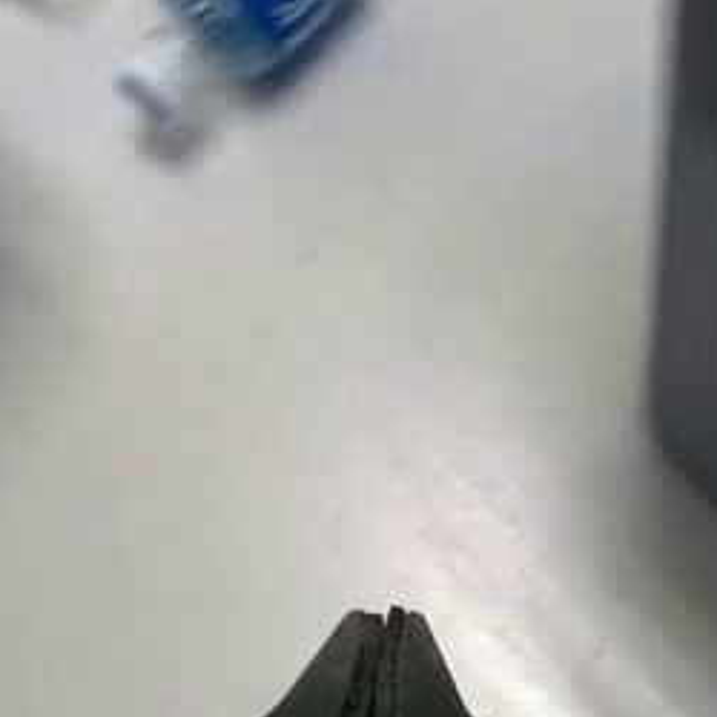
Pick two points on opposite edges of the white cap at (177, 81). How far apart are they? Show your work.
Real span: about 3.5 cm
Edges: (135, 107), (209, 63)
Span in the image = sqrt((209 - 135)^2 + (107 - 63)^2) = 86 px
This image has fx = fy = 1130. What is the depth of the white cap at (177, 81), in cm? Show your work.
Distance from the camera = focal length * real span / span in the image = 1130 * 3.5 / 86 = 46.0 cm
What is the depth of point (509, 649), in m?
0.403
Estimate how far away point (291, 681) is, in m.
0.407
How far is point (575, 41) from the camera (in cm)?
48.3
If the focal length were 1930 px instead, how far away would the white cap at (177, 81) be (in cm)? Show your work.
Distance from the camera = focal length * real span / span in the image = 1930 * 3.5 / 86 = 78.5 cm
